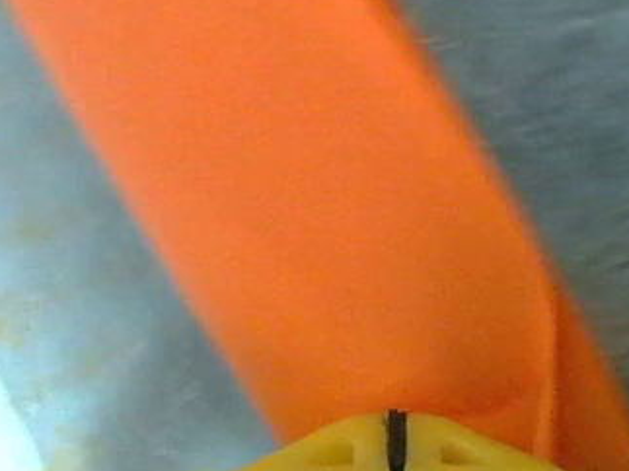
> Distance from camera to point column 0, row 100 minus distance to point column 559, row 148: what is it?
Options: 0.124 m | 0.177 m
0.177 m
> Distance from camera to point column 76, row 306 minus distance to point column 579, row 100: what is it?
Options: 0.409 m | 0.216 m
0.216 m
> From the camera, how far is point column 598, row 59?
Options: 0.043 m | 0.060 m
0.060 m
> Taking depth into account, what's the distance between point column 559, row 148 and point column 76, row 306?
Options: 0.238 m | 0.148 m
0.238 m
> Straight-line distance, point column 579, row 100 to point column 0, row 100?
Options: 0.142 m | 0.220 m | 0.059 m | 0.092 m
0.220 m
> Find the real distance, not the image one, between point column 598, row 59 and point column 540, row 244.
0.022 m
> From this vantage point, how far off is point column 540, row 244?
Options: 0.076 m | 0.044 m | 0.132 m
0.076 m
